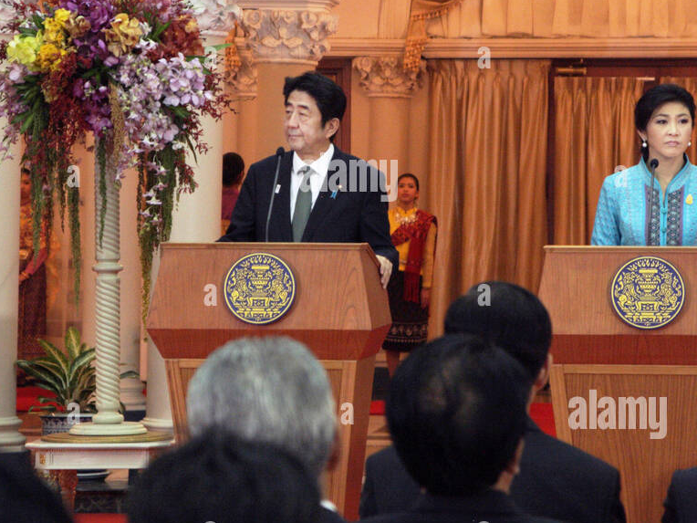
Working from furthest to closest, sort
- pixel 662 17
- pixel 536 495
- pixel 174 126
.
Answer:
pixel 662 17 > pixel 174 126 > pixel 536 495

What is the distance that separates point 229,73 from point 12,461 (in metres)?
9.03

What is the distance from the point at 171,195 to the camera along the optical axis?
5.64 m

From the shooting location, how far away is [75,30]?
5.36 metres

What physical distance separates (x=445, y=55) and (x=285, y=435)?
10153 millimetres

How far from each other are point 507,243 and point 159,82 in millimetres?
6941

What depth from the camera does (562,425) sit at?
4532 millimetres

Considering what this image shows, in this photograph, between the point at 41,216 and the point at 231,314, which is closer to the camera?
the point at 231,314

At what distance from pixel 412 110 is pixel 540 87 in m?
1.07

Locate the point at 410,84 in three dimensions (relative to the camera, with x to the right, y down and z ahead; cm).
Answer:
(50, -144, 1178)

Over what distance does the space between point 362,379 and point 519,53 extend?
24.7 ft

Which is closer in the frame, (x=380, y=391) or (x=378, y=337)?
(x=378, y=337)

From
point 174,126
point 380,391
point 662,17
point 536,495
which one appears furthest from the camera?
point 662,17

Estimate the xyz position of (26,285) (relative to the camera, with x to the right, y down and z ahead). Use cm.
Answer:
(-256, 19, 1152)

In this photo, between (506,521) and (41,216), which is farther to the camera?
(41,216)

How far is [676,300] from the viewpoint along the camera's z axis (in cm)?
449

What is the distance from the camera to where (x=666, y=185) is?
199 inches

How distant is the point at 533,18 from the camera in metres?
11.9

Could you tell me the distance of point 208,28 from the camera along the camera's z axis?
6.59m

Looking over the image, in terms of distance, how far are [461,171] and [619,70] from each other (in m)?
1.54

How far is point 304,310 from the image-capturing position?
4655 millimetres

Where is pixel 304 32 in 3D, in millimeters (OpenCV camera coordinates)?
(-271, -1402, 8846)

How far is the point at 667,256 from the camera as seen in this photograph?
451 cm
